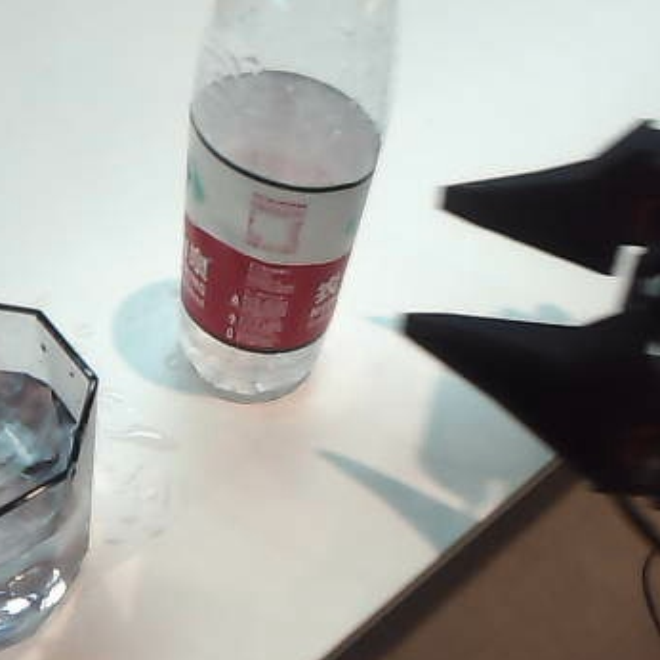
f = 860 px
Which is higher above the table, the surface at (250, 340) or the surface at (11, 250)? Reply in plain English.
It's the surface at (250, 340).

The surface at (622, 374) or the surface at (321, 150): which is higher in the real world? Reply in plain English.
The surface at (321, 150) is higher.

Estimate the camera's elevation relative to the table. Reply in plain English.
It's 31.7cm up.

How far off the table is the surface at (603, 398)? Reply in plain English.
It's 10.7cm up.

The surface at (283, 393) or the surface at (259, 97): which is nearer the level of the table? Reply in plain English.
It's the surface at (283, 393).

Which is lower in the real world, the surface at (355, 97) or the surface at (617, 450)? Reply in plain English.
The surface at (617, 450) is lower.

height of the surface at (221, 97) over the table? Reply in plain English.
It's 14.5cm up.

